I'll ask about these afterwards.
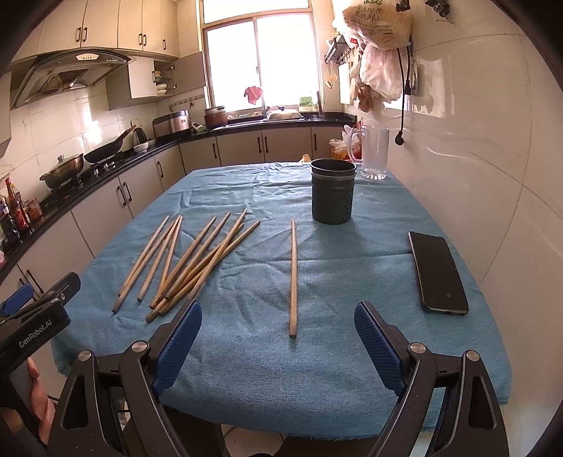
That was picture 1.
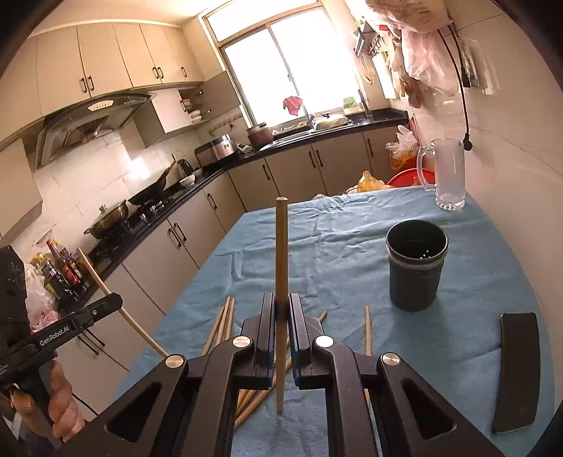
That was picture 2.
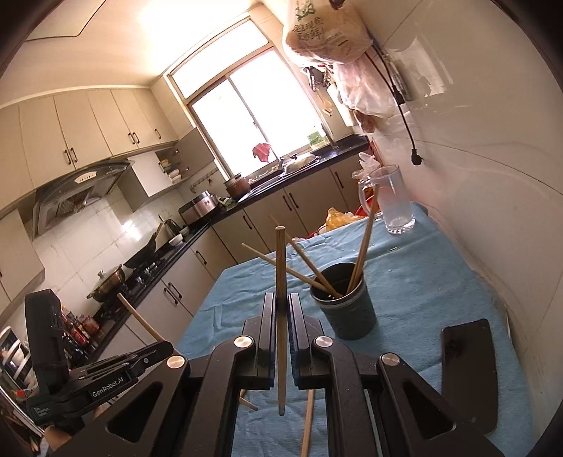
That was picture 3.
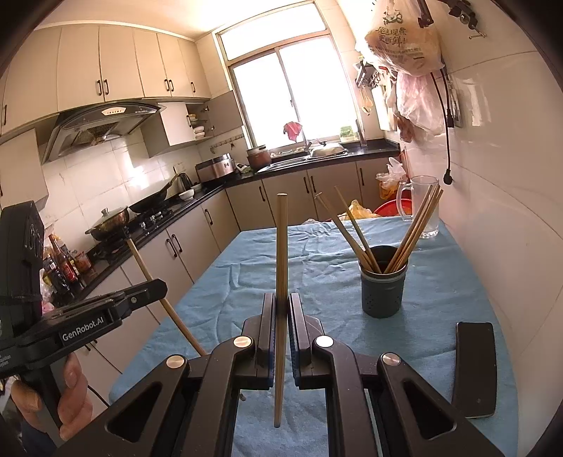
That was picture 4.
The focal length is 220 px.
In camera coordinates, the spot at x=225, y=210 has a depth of 179 centimetres.
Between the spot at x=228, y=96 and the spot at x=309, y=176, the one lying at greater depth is the spot at x=228, y=96.
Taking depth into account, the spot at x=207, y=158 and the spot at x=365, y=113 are 175 centimetres apart.
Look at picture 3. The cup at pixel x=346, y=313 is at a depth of 27 centimetres.
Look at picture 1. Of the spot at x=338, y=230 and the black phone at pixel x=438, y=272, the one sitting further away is the spot at x=338, y=230.
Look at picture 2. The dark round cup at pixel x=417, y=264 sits 20 centimetres from the camera.
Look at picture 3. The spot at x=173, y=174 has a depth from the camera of 202 centimetres.
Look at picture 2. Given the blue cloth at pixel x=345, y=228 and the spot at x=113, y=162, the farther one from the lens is the spot at x=113, y=162.
